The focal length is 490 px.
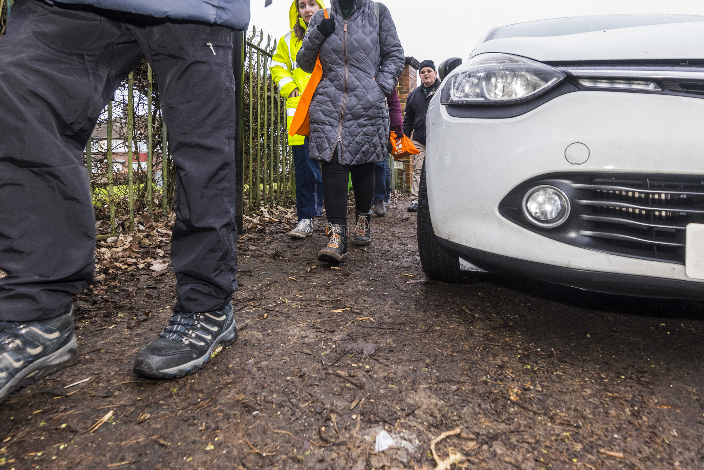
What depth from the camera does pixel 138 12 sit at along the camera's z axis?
1.43 meters

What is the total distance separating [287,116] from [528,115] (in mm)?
3170

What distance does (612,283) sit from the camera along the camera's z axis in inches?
56.1

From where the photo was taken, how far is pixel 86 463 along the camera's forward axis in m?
1.05

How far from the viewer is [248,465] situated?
1052mm

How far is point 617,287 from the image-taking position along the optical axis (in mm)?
1428

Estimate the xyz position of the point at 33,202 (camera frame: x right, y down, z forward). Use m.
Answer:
(-0.87, -0.09, 1.33)

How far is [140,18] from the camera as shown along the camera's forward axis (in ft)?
4.91

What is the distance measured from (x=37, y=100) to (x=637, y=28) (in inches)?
73.7

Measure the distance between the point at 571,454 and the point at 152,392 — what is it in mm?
1120

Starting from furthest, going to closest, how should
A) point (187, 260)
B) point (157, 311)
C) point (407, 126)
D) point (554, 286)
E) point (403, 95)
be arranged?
point (403, 95)
point (407, 126)
point (554, 286)
point (157, 311)
point (187, 260)

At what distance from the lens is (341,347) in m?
1.71

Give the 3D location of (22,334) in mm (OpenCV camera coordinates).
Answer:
(-882, 268, 1285)

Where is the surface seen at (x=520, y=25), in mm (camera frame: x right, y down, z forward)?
(805, -996, 2402)

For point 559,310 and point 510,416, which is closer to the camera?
point 510,416

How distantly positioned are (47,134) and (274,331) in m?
1.00

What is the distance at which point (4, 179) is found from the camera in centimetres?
130

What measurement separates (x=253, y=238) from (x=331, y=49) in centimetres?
156

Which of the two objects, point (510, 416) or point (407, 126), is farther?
point (407, 126)

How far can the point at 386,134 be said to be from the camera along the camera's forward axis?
3.46 m

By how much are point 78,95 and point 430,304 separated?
157 cm

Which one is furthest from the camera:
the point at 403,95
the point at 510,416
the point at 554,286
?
the point at 403,95
